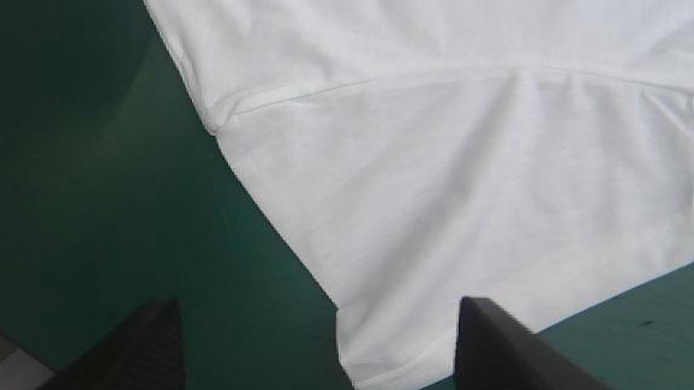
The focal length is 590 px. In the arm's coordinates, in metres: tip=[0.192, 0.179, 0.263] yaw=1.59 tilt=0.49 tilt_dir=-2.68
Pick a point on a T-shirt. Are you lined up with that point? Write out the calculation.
T-shirt: at (449, 107)
Spot straight below the gripper: (388, 280)
Gap right in the image ≈ 0.029 m
Gap up in the image ≈ 0.085 m
Image right, in the arm's axes = (cos(yaw), sin(yaw)) = (cos(1.59), sin(1.59)) = (-0.019, 1.000)
Image up, in the arm's axes = (-sin(yaw), cos(yaw)) = (-1.000, -0.019)
Move = gap right × image right + gap up × image up = 0.029 × (-0.019, 1.000) + 0.085 × (-1.000, -0.019) = (-0.086, 0.027) m
Target = tip + move = (0.192, 0.179) + (-0.086, 0.027) = (0.106, 0.206) m
Length of the move = √((-0.086)² + 0.027²) = 0.090 m
Lined up (within 0.02 m)? 0.090 ≥ 0.02, so no
